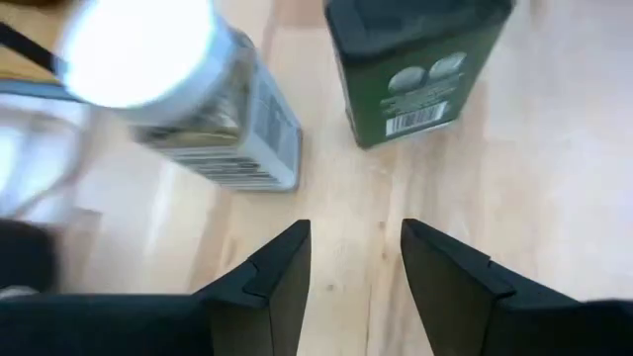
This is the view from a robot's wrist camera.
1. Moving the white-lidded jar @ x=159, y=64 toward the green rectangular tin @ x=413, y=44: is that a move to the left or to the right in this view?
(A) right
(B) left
A
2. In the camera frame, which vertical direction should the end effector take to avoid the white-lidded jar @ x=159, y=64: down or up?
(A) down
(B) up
A
